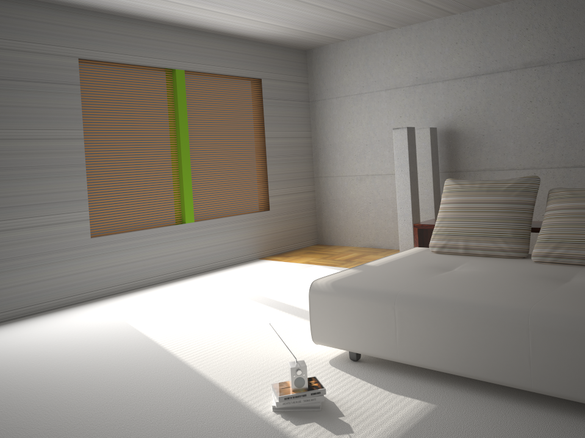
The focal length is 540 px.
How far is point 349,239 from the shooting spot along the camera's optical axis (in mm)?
8370

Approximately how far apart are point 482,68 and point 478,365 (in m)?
4.78

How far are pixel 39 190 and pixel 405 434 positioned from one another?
4312 mm

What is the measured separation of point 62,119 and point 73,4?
122cm

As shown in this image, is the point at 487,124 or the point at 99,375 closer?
the point at 99,375

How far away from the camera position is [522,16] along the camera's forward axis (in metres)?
6.29

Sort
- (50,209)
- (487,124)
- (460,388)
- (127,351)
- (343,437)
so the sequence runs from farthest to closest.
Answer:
(487,124) → (50,209) → (127,351) → (460,388) → (343,437)

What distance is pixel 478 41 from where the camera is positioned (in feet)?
21.9

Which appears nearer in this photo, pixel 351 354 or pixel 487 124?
pixel 351 354

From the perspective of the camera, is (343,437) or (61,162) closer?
(343,437)

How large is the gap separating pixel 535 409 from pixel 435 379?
0.60 meters

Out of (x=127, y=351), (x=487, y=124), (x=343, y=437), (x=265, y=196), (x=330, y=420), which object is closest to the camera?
(x=343, y=437)

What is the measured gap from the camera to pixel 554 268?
3.65 meters

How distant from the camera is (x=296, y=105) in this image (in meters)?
8.33

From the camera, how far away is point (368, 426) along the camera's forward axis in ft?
9.12

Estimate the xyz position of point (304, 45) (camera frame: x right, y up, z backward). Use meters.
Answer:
(0.18, 2.67, -8.12)

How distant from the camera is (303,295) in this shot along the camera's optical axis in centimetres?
552

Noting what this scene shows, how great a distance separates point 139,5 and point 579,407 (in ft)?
17.5

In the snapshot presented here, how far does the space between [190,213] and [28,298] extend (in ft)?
6.94

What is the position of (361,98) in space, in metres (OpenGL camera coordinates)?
(1.03, 1.80, -7.91)

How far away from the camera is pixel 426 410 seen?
9.54 feet

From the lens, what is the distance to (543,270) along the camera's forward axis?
143 inches

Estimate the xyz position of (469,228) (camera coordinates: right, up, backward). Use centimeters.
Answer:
(140, -7, -427)
